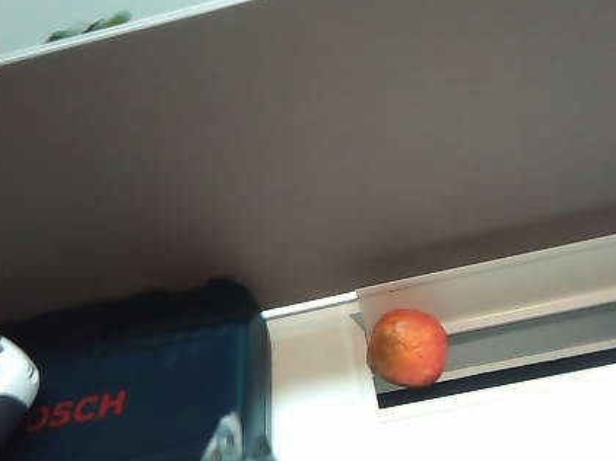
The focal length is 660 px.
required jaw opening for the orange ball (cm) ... 7.1
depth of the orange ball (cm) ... 59.1
